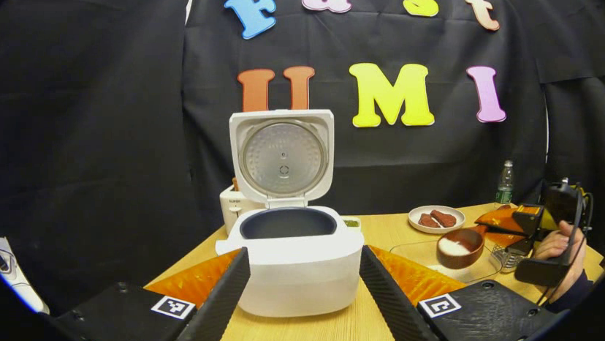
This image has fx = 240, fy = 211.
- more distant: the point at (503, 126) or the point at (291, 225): point at (503, 126)
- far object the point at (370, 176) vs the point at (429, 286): point at (370, 176)
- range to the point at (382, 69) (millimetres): 848
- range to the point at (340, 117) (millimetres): 901
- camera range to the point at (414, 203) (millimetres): 907
